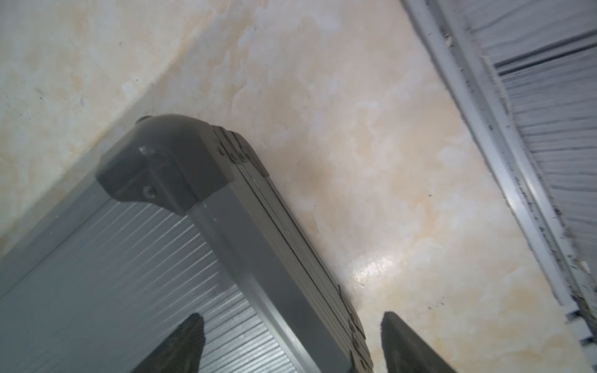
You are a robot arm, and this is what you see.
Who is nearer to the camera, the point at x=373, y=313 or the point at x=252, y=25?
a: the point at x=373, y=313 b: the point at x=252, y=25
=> b
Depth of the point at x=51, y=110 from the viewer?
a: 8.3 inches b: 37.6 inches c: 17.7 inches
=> a
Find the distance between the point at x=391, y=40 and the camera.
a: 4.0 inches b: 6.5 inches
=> b
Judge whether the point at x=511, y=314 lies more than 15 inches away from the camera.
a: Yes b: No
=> b
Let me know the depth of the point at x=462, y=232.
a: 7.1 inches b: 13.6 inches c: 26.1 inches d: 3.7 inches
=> a
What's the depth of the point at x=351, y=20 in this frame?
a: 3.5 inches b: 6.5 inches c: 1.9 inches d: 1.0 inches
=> b
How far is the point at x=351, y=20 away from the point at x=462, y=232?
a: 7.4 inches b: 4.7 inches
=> a
